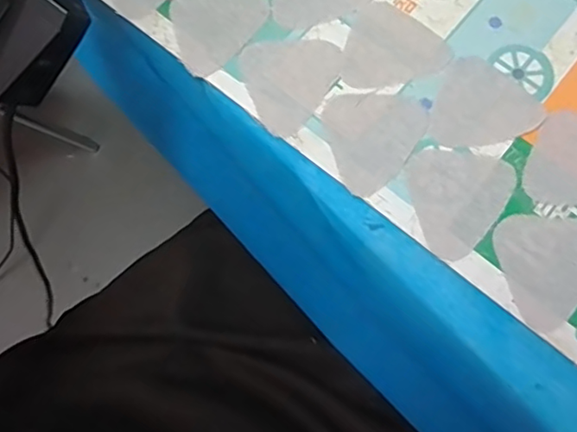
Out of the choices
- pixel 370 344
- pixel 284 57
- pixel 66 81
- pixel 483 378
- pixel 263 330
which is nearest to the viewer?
pixel 483 378

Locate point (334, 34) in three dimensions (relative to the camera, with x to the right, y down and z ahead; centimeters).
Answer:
(2.8, -11.0, 35.0)

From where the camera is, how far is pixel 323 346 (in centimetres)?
44.2

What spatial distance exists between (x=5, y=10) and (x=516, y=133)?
0.946 ft

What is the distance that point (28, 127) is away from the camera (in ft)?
3.622

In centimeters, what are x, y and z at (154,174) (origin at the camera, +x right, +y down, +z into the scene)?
(-26.5, -8.2, 116.9)

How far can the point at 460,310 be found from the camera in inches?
11.96

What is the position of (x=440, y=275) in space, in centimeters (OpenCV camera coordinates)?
(8.1, 3.2, 30.9)

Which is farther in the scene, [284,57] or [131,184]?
[131,184]

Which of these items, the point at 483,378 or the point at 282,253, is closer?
the point at 483,378

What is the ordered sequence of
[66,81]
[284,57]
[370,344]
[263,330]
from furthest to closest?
[66,81]
[263,330]
[370,344]
[284,57]

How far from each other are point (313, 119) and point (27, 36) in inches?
6.22

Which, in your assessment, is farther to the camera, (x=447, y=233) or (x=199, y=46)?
(x=199, y=46)

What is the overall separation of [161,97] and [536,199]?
0.852 ft

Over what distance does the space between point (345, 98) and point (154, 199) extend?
0.897m

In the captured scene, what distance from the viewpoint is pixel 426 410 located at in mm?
374

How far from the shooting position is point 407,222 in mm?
315

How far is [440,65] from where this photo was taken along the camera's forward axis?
1.125ft

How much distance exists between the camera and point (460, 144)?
1.071ft

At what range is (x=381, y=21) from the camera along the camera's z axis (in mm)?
353

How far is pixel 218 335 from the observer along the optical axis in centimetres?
44.4

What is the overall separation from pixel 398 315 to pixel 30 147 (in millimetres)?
978

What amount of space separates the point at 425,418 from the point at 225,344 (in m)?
0.154
